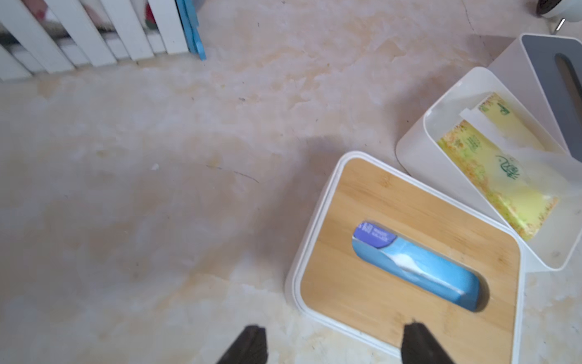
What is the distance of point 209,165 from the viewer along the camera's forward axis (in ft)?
0.879

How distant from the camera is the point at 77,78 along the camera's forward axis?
279 mm

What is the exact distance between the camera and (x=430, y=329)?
0.615 feet

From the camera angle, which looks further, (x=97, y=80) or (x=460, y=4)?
(x=460, y=4)

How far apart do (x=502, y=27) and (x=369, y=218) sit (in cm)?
41.6

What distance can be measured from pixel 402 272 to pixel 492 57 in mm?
357

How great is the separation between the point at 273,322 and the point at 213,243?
79 millimetres

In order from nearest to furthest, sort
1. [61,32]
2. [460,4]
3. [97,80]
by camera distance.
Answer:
[61,32] → [97,80] → [460,4]

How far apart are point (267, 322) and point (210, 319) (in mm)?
44

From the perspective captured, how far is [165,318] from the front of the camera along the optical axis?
0.744 feet

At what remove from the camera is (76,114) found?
26.9 centimetres

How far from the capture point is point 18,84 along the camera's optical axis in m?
0.271

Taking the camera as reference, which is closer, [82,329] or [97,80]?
[82,329]

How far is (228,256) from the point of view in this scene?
0.245 m

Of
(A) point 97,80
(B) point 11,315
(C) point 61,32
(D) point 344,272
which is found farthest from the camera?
(A) point 97,80

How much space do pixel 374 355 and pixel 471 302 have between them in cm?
9.2

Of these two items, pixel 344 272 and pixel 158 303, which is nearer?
pixel 344 272

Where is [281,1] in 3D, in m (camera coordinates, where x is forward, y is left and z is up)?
(0.343, 0.009, 0.204)

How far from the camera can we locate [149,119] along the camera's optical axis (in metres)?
0.275

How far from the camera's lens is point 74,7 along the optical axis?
0.758ft

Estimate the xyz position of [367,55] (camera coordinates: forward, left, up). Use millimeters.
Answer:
(337, -96, 148)

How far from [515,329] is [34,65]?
17.24 inches

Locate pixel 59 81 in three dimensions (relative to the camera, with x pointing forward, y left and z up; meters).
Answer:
(0.276, 0.198, 0.082)
